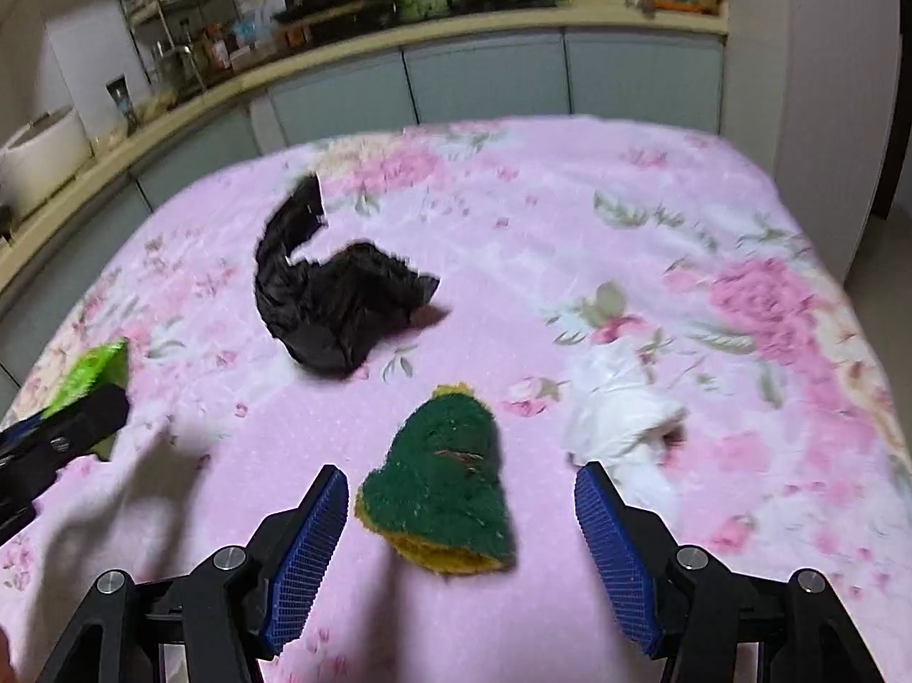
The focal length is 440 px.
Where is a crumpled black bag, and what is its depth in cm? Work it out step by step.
Position in the image: (331, 297)
Edges: (278, 340), (365, 240)
Size in the image = √((365 − 278)² + (340 − 240)²) = 133 px
Physical size ≈ 5.8 cm
Distance = focal length × physical size / size in the image = 440 × 5.8 / 133 = 19.2 cm
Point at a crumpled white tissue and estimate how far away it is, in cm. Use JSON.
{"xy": [619, 414], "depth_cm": 13.6}
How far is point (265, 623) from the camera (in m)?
0.062
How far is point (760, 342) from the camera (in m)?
0.162
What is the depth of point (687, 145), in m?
0.319
